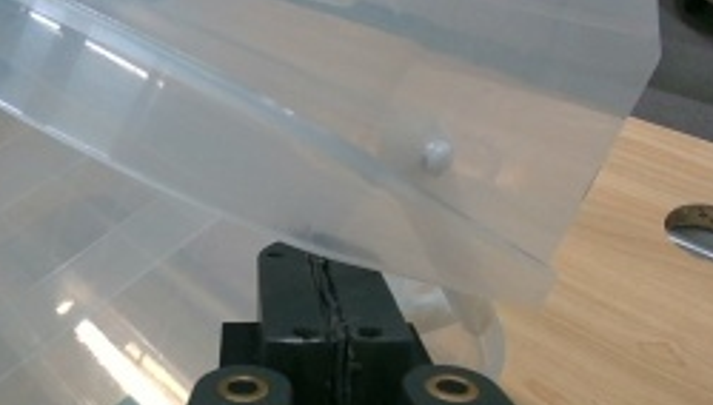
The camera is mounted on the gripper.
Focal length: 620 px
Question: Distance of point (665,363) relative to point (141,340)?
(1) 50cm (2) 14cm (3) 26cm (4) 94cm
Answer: 3

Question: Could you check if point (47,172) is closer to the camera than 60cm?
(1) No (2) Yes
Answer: 2

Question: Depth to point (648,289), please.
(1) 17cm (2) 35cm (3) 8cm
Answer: 2

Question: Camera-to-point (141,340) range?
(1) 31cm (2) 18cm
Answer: 1

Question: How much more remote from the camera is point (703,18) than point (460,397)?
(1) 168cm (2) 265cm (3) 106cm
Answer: 1

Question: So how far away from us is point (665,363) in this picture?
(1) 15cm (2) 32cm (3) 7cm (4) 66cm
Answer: 2

